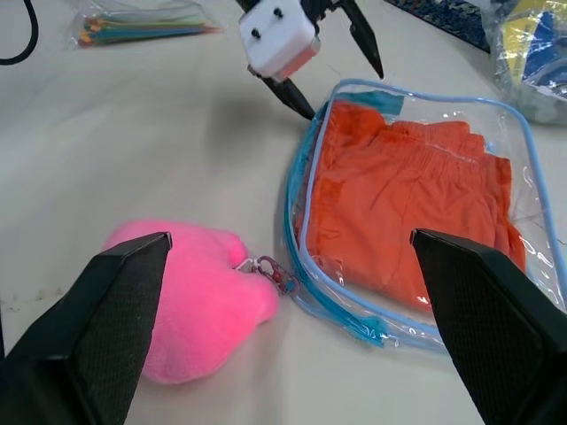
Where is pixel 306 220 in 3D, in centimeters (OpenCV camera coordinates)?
(1.9, 0.5, 23.8)

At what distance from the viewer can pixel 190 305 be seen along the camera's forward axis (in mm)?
168

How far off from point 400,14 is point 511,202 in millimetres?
506

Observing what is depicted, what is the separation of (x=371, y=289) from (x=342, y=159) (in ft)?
0.399

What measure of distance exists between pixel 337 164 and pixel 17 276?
0.247 meters

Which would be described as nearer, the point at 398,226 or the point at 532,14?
the point at 398,226

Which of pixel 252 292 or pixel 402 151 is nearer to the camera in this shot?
pixel 252 292

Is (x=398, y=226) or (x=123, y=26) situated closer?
(x=398, y=226)

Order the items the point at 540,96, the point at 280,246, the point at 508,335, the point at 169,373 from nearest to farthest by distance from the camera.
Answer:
1. the point at 508,335
2. the point at 169,373
3. the point at 280,246
4. the point at 540,96

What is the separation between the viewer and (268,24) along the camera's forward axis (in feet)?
0.732

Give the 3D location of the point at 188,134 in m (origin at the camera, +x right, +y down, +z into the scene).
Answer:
(-0.088, -0.077, 0.341)

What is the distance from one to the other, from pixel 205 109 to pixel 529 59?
0.444m

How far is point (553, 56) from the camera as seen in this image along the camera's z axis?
1.511 feet

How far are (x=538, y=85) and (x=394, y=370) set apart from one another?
0.434 m

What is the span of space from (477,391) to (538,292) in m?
0.025

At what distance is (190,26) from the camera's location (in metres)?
0.493

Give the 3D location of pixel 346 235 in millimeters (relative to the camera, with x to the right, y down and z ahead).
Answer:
(48, 16, 244)

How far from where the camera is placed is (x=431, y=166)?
315 millimetres

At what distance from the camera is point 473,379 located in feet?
0.240

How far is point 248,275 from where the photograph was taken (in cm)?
20.8

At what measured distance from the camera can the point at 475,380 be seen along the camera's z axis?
72 millimetres

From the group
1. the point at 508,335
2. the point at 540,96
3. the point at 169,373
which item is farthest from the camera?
the point at 540,96

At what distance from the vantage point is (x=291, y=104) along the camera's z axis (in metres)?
0.348
